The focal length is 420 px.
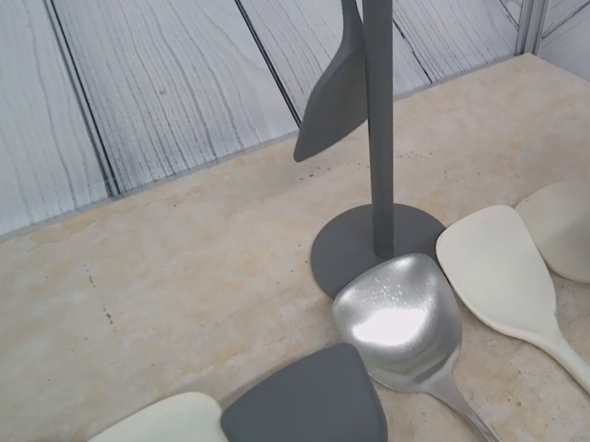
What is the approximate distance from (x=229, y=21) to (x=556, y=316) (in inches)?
17.37

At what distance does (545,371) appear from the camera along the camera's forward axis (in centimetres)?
27.8

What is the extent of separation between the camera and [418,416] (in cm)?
27.5

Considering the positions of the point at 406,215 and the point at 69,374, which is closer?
the point at 69,374

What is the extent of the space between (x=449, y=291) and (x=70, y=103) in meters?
0.402

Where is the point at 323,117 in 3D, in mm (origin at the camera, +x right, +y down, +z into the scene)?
(24, -69, 319)

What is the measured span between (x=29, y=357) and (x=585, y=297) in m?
0.451

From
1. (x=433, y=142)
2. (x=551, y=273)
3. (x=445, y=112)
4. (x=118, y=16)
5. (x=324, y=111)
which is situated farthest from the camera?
(x=445, y=112)

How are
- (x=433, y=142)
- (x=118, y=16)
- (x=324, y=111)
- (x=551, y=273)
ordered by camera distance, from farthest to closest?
(x=433, y=142) > (x=118, y=16) > (x=551, y=273) > (x=324, y=111)

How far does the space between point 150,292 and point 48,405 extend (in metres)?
0.101

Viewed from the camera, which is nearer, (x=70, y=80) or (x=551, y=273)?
(x=551, y=273)

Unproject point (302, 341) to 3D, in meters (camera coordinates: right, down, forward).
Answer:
(0.009, 0.091, 0.339)

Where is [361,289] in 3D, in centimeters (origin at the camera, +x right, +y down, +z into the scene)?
(5.2, 4.8, 31.2)

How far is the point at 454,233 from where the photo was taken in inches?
13.11

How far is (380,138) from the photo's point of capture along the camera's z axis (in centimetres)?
31.1

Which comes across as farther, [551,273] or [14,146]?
[14,146]

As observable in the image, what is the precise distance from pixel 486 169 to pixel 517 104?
0.540 feet

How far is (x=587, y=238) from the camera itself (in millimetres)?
362

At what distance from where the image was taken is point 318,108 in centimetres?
30.9

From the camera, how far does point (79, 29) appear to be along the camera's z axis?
46.9 centimetres

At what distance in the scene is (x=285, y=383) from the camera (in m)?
0.269

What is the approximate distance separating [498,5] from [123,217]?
605mm

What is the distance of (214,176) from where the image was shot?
0.515m
